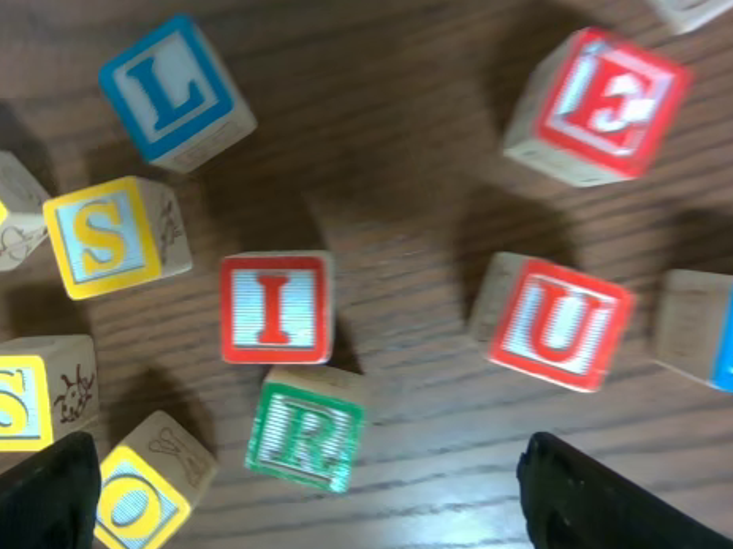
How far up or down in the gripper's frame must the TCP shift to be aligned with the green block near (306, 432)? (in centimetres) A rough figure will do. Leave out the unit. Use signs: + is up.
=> -3
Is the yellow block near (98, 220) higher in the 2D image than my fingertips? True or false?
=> True
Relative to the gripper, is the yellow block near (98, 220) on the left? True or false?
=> True
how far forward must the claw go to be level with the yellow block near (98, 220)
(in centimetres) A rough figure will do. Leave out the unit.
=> 7
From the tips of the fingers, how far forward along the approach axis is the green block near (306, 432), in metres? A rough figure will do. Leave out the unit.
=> 0.04
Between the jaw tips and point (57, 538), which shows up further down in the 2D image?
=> Point (57, 538)
